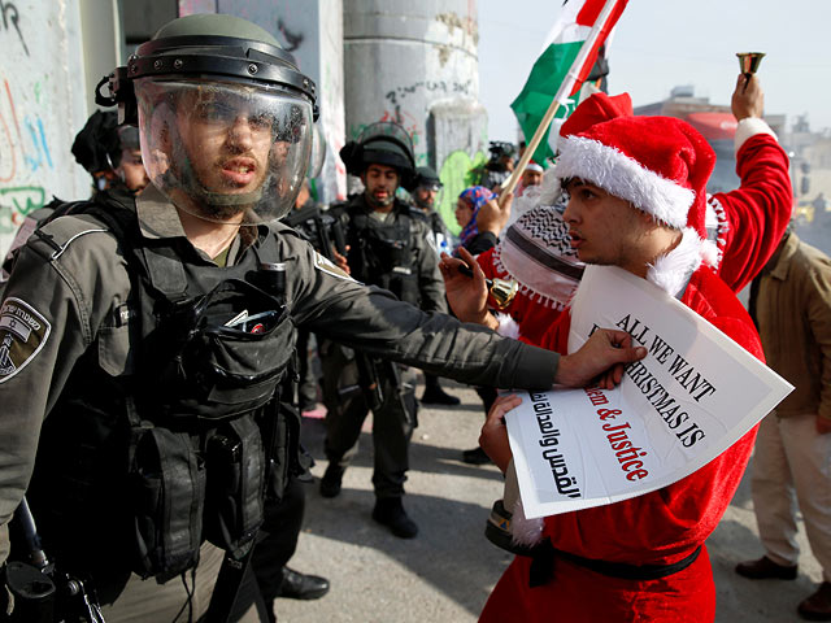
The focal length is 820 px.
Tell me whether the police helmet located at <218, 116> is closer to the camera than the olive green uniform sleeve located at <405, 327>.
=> Yes
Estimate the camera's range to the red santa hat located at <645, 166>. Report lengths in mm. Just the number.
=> 1190
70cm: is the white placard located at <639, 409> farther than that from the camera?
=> Yes
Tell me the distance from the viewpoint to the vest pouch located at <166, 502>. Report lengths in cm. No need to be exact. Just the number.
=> 119
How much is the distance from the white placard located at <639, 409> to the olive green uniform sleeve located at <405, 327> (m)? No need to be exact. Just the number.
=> 0.44
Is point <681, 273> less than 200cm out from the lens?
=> Yes
